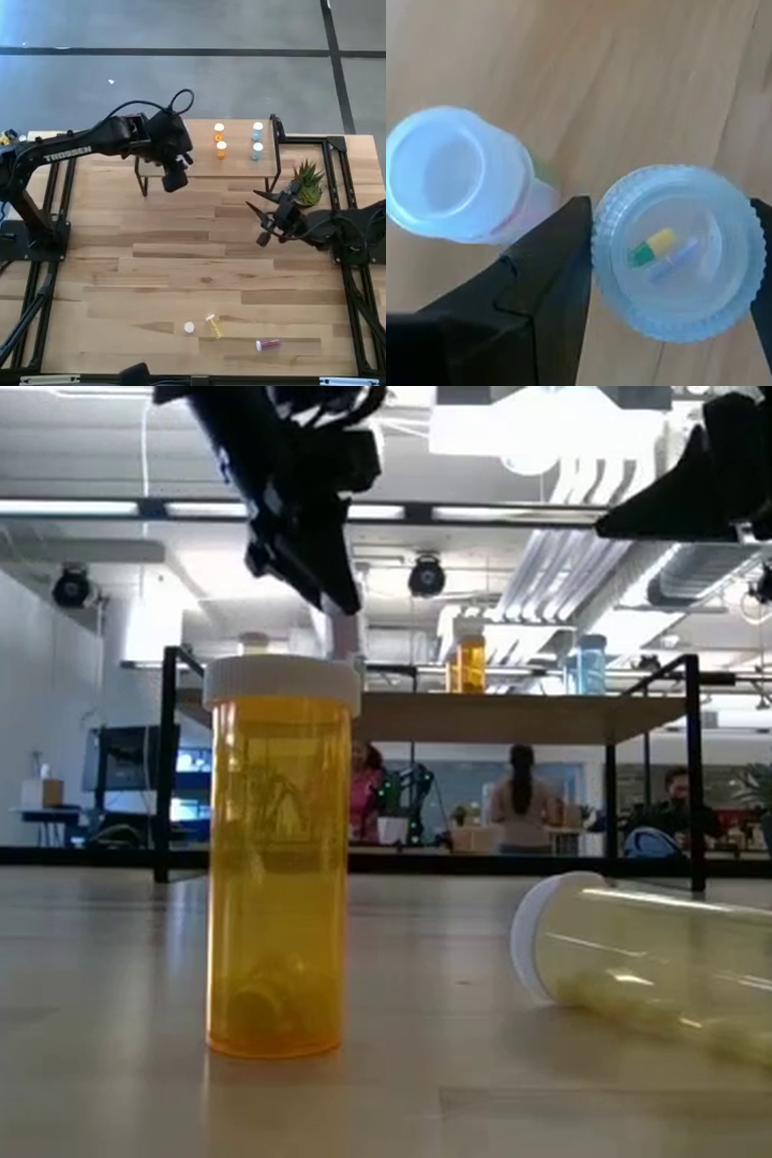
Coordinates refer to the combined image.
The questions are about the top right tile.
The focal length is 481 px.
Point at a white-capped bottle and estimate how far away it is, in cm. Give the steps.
Pixel: (451, 170)
Edge pixels: (457, 241), (479, 117)
Apparent size = √((479 - 457)² + (241 - 117)²) = 126 px
Physical size ≈ 3.2 cm
Depth = focal length × physical size / apparent size = 481 × 3.2 / 126 = 12.2 cm
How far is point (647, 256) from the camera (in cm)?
8.8
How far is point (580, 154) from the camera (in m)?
0.17
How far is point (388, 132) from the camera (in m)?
0.18
